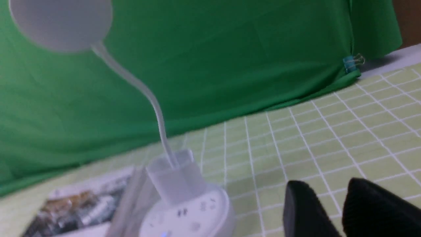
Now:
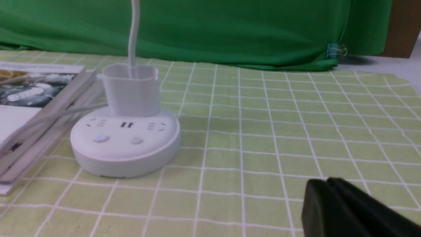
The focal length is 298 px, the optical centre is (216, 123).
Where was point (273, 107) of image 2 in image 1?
[311, 142]
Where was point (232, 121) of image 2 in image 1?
[276, 172]
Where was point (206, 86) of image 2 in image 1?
[241, 143]
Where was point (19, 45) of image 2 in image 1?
[78, 163]
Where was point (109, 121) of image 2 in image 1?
[166, 214]
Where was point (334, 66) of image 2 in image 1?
[358, 76]
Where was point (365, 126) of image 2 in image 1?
[410, 130]
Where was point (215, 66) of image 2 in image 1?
[244, 119]
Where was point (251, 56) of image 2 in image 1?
[273, 97]
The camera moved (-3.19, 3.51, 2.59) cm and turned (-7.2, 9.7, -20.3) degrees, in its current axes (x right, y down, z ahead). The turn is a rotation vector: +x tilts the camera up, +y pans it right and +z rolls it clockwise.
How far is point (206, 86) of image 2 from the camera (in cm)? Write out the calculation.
Match in image 1: (241, 143)
Lens distortion: small
Without the rotation = (241, 143) rotated by (7.2, -9.7, 20.3) degrees = (190, 105)
Parallax in y = 105 − 86 = 19 px
Pixels from centre = 105 − 123 = -18 px
Depth = (focal length × move down − pixels from centre × move ahead) / parallax = (298 × 3.51 − (-18) × 2.59) / 19 = (1045.98 − (-46.62)) / 19 = 1092.6 / 19 = 57.5 cm
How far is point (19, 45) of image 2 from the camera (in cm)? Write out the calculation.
Match in image 1: (78, 163)
Lens distortion: small
Without the rotation = (78, 163) rotated by (7.2, -9.7, 20.3) degrees = (12, 63)
Parallax in y = 63 − 45 = 18 px
Pixels from centre = 63 − 123 = -60 px
Depth = (focal length × move down − pixels from centre × move ahead) / parallax = (298 × 3.51 − (-60) × 2.59) / 18 = (1045.98 − (-155.4)) / 18 = 1201.38 / 18 = 66.7 cm
